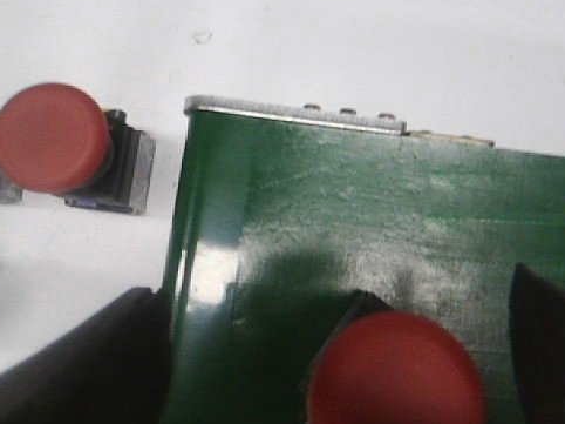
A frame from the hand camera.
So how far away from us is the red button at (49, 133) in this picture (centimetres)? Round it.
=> 20 cm.
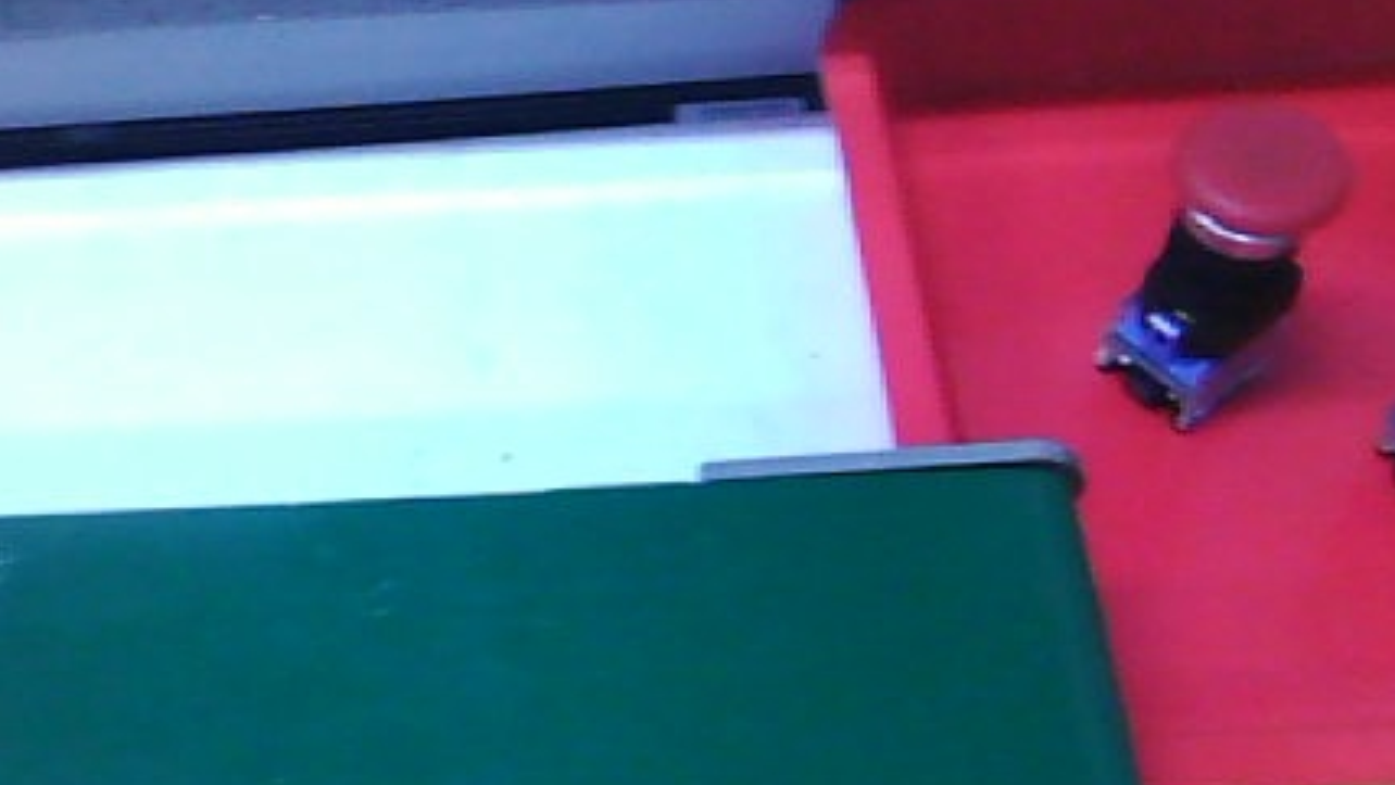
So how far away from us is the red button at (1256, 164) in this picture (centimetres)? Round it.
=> 35 cm.
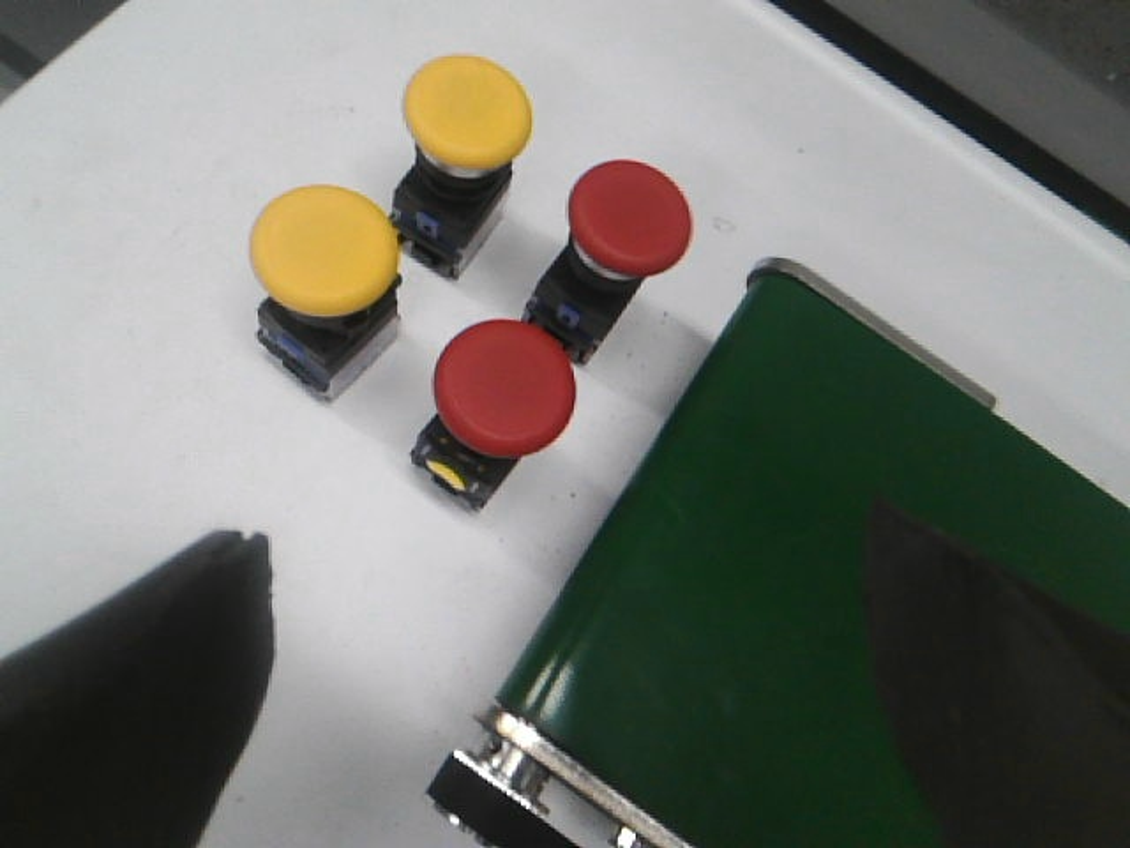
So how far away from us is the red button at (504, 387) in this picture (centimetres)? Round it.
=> 23 cm.
